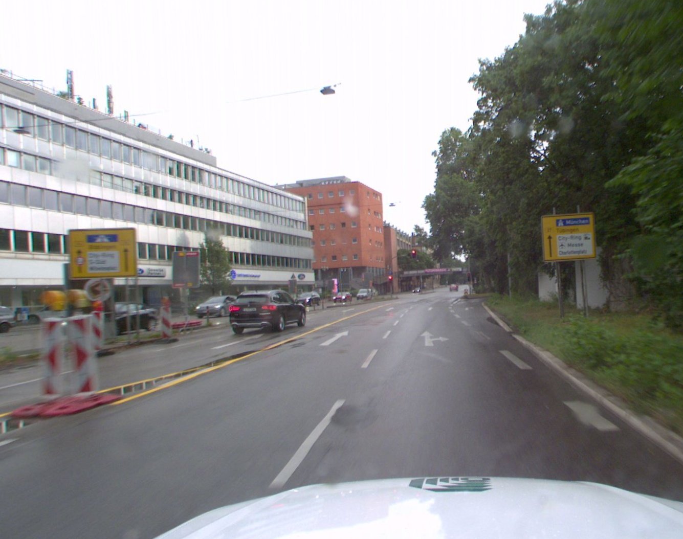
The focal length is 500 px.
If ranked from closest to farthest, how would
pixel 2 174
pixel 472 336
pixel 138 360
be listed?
1. pixel 138 360
2. pixel 472 336
3. pixel 2 174

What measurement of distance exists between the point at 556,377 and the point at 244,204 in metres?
71.1

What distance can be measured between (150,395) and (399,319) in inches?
694

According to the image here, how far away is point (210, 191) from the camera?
6934 centimetres

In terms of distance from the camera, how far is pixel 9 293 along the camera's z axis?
151 feet

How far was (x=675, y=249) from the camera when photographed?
8.97 m

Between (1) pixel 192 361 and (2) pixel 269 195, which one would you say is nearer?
(1) pixel 192 361

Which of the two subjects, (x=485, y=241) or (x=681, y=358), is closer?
(x=681, y=358)

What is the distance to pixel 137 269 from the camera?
16.7m

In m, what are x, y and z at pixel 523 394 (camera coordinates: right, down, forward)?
(2.71, 1.83, 6.97)

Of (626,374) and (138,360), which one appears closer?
(626,374)

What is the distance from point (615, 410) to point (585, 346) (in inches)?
85.6

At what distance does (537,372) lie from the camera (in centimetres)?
876

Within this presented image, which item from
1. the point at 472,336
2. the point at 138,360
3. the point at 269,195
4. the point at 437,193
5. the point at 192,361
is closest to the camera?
the point at 192,361

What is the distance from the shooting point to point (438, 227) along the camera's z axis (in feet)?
254

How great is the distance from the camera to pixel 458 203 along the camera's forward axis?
7597cm

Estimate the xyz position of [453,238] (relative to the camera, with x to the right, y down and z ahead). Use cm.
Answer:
(1783, -485, 7599)

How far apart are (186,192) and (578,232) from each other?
57.0 m

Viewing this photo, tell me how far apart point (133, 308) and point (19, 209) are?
31.6 metres

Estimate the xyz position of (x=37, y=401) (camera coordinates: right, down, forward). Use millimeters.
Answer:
(-4061, 1820, 7810)

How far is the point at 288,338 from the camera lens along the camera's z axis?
16.5 m

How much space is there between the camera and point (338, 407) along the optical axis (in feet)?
21.6

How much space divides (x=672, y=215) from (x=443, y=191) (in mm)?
65706
